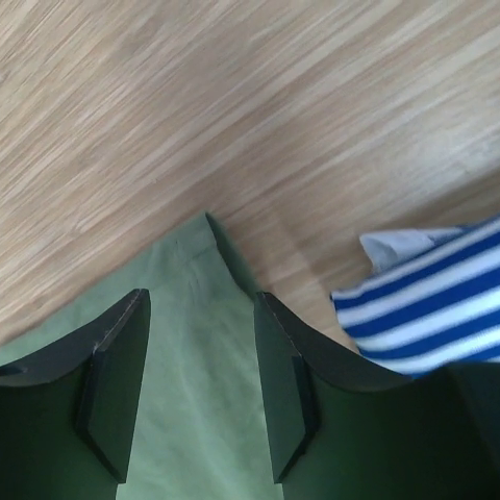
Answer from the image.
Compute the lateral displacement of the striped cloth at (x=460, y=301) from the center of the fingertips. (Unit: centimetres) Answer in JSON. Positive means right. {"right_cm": 7.0}
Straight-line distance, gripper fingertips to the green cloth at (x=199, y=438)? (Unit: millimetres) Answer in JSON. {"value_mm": 90}
